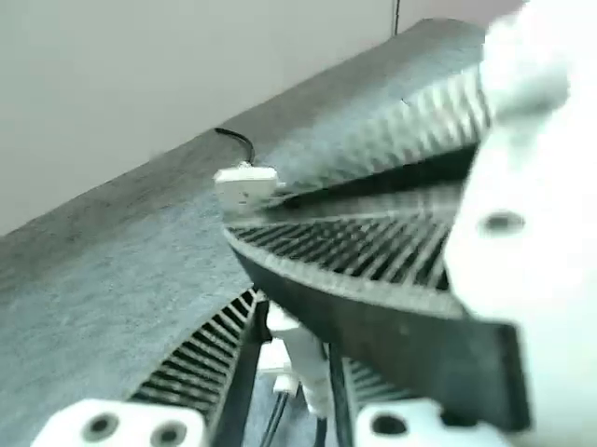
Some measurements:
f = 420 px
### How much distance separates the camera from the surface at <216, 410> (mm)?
81 mm

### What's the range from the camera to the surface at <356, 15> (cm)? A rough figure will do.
60 cm

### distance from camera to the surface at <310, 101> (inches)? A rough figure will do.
23 in

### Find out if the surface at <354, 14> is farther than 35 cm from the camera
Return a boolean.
true

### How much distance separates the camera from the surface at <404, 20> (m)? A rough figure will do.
0.68 m

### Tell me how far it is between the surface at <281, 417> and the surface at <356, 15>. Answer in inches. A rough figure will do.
22 in

